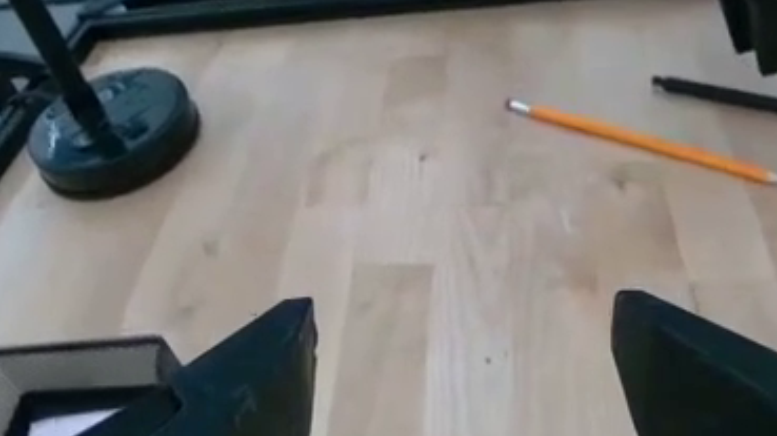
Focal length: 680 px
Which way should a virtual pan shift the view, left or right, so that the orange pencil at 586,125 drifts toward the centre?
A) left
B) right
B
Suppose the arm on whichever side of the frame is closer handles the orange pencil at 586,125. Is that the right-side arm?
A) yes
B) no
A
